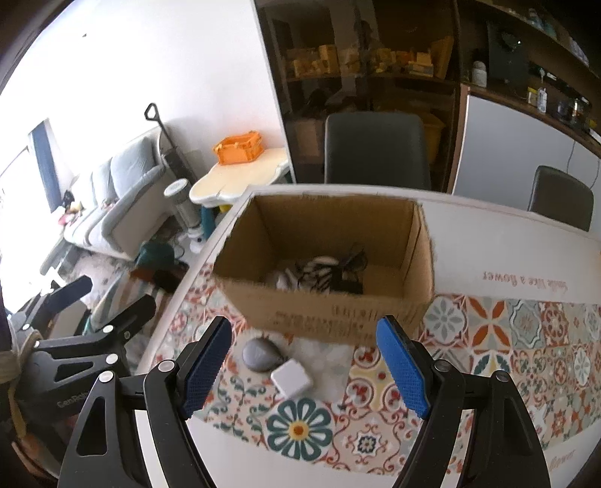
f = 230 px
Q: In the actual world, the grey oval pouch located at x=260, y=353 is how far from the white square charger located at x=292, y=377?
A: Looks like 0.057 meters.
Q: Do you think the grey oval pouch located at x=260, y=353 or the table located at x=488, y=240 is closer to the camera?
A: The closer one is the grey oval pouch.
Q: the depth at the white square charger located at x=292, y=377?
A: About 0.266 meters.
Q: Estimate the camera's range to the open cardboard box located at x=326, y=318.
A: Around 0.245 meters.
